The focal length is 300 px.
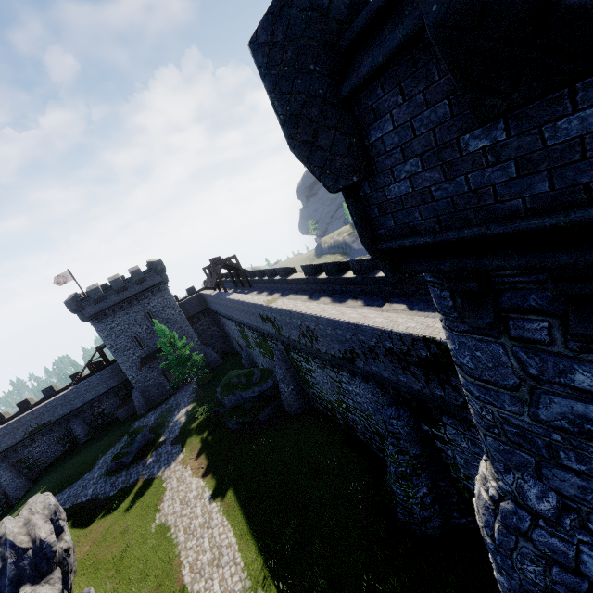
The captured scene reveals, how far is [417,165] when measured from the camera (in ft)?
9.36

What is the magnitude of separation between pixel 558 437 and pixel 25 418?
168 feet

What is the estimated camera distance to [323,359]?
16.7 metres

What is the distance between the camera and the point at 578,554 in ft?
13.4

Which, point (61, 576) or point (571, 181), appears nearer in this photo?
point (571, 181)

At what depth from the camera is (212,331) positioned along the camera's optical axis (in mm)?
46406

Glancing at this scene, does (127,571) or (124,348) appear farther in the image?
(124,348)

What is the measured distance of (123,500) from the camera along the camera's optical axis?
24125mm

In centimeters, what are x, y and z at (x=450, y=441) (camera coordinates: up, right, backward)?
(-546, 580, -1116)

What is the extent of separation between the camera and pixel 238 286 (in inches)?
1583

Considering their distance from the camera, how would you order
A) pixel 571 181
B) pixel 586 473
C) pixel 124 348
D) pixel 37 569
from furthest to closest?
1. pixel 124 348
2. pixel 37 569
3. pixel 586 473
4. pixel 571 181

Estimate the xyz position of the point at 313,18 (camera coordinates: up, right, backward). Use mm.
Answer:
(2744, 169, -2922)

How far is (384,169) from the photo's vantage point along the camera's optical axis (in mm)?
3174

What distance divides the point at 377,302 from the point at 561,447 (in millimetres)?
11573

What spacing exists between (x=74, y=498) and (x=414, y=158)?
37.3 m

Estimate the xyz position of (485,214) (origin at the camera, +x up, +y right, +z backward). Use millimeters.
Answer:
(709, 1638, -2562)

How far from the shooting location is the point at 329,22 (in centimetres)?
291

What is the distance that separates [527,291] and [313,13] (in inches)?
139

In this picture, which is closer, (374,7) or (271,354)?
(374,7)

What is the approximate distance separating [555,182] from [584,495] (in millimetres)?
4132

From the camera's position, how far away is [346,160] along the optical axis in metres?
3.32

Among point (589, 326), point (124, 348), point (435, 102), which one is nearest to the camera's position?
point (435, 102)

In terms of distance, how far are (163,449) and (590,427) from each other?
32.7m
